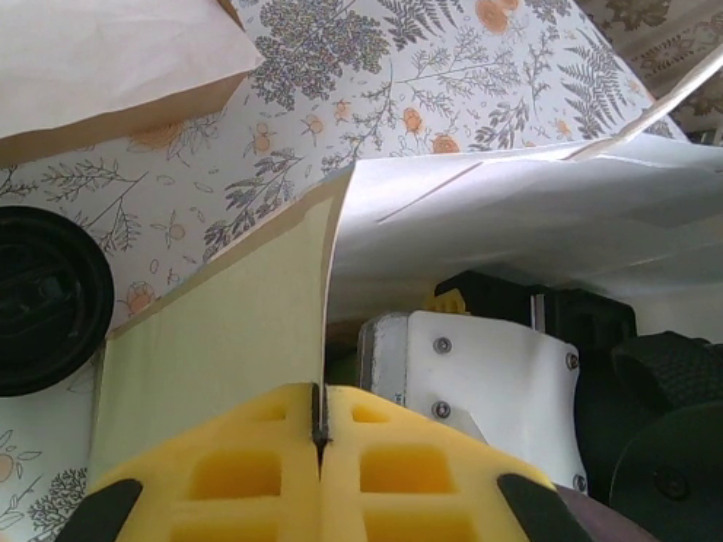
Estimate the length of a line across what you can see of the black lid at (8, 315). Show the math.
Physical span ≈ 9.0 cm
Endpoints: (8, 207), (8, 395)
Span in the image = 395 - 207 = 188 px
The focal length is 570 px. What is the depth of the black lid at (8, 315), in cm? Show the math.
Distance = focal length · physical span / span in the image = 570 · 9.0 / 188 = 27.3 cm
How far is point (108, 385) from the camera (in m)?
0.28
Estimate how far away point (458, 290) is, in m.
0.24
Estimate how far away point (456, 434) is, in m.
0.07
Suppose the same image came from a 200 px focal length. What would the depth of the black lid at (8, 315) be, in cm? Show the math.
Distance = focal length · physical span / span in the image = 200 · 9.0 / 188 = 9.6 cm
